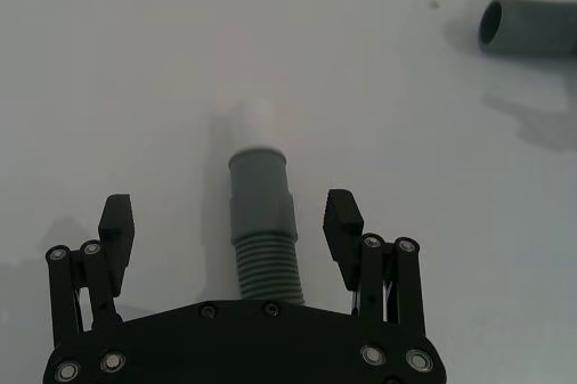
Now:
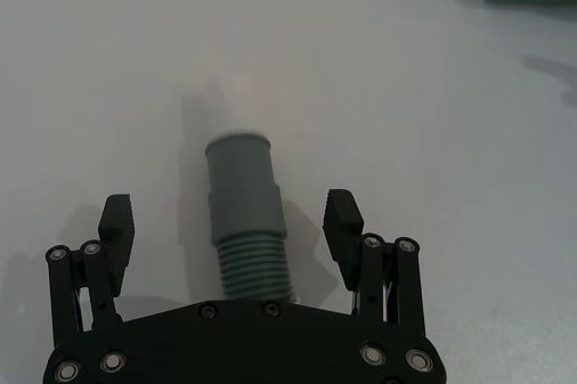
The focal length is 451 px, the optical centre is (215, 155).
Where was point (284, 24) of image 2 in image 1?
[301, 60]
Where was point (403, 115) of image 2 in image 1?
[405, 144]
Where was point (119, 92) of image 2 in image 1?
[154, 110]
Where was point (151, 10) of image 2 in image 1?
[185, 43]
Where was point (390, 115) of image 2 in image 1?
[393, 143]
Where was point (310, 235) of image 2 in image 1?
[319, 242]
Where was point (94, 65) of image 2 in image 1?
[133, 86]
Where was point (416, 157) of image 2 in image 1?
[416, 181]
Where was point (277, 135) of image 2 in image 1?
[292, 153]
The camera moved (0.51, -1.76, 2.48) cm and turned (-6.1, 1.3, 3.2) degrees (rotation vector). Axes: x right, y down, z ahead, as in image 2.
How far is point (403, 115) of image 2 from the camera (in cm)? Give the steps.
In image 1: (405, 144)
Lens distortion: small
With the camera's turn undone = (405, 144) rotated by (6.1, -1.3, -3.2) degrees = (393, 86)
Shift in y = 86 − 115 = -29 px
Pixels from centre = 86 − 155 = -69 px
Depth = (focal length × move down − pixels from centre × move ahead) ÷ shift = (451 × (-1.76) − (-69) × 2.48) ÷ (-29) = (-793.76 − (-171.12)) ÷ (-29) = -622.64 ÷ (-29) = 21.5 cm
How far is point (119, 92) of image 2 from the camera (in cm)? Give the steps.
In image 1: (154, 110)
Lens distortion: small
With the camera's turn undone = (154, 110) rotated by (6.1, -1.3, -3.2) degrees = (139, 64)
Shift in y = 64 − 92 = -28 px
Pixels from centre = 64 − 155 = -91 px
Depth = (focal length × move down − pixels from centre × move ahead) ÷ shift = (451 × (-1.76) − (-91) × 2.48) ÷ (-28) = (-793.76 − (-225.68)) ÷ (-28) = -568.08 ÷ (-28) = 20.3 cm
